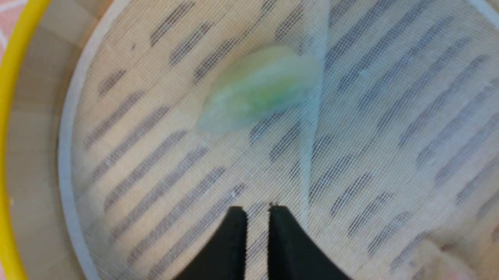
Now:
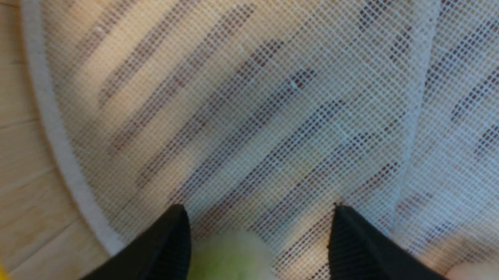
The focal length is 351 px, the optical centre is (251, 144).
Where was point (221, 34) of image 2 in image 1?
[187, 164]
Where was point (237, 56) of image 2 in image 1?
[198, 177]
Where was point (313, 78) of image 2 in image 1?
[245, 189]
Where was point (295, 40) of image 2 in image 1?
[233, 167]
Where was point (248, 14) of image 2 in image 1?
[204, 153]
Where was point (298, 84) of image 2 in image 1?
[236, 194]
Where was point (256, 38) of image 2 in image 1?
[210, 166]
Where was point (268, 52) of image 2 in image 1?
[217, 174]
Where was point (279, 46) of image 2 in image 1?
[224, 170]
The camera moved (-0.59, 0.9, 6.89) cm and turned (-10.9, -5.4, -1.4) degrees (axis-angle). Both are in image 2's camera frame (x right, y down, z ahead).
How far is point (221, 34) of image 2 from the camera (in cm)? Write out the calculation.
Same point in image 1: (187, 164)
Lens distortion: small
Without the rotation = (187, 164) rotated by (10.9, 5.4, 1.4) degrees = (221, 96)
Parallax in y = 96 − 34 = 62 px
Pixels from centre = 96 − 144 = -48 px
Depth = (focal length × move down − pixels from centre × move ahead) / parallax = (351 × 0.9 − (-48) × 6.89) / 62 = (315.9 − (-330.72)) / 62 = 646.62 / 62 = 10.4 cm
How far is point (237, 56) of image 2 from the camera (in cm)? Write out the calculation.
Same point in image 1: (198, 177)
Lens distortion: small
Without the rotation = (198, 177) rotated by (10.9, 5.4, 1.4) degrees = (232, 109)
Parallax in y = 109 − 56 = 53 px
Pixels from centre = 109 − 144 = -35 px
Depth = (focal length × move down − pixels from centre × move ahead) / parallax = (351 × 0.9 − (-35) × 6.89) / 53 = (315.9 − (-241.15)) / 53 = 557.05 / 53 = 10.5 cm
